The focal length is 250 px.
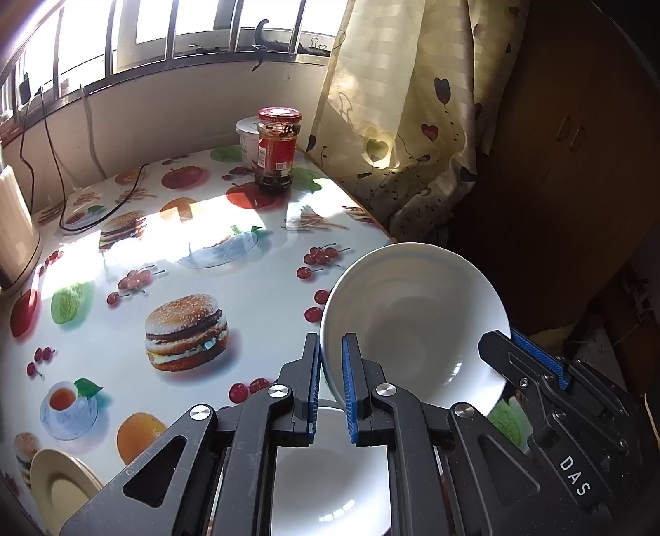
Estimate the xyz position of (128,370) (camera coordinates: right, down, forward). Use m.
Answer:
(-0.198, 0.093, 0.180)

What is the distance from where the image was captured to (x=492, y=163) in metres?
0.695

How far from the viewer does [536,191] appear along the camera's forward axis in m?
0.594

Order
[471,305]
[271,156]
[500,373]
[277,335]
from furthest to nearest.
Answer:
[271,156], [277,335], [471,305], [500,373]

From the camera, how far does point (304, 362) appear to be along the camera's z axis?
0.096 meters

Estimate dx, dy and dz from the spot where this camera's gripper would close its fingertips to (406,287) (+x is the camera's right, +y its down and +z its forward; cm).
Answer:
(4.9, -2.8, 2.2)

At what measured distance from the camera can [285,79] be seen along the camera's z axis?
1.475ft

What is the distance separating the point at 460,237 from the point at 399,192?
477mm

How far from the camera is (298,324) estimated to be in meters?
0.259

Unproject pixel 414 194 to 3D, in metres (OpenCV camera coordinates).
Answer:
(0.203, -0.193, 0.551)

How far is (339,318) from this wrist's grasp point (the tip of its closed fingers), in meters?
0.014

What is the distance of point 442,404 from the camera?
0.434 feet

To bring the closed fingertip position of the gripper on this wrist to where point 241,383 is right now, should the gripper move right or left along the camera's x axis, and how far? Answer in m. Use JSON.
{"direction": "left", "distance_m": 0.079}

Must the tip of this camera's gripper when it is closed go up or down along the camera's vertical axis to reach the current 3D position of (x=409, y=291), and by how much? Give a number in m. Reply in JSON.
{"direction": "up", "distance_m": 0.025}

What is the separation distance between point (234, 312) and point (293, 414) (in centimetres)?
19.9

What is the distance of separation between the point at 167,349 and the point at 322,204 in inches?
12.10

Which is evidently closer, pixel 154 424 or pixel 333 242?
pixel 154 424

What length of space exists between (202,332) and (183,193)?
0.859 ft

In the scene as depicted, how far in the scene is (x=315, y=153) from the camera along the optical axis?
53.1 centimetres

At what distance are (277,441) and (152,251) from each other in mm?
311

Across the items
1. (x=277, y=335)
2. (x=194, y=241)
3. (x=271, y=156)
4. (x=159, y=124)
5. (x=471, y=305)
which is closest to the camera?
(x=471, y=305)

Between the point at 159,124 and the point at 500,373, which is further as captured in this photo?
the point at 159,124

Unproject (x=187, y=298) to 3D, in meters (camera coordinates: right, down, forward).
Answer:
(-0.155, 0.024, 0.248)

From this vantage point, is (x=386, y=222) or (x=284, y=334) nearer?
(x=284, y=334)

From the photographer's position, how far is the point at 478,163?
740 millimetres

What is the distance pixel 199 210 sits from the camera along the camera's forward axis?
338 mm

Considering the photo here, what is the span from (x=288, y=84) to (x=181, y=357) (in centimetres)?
58.8
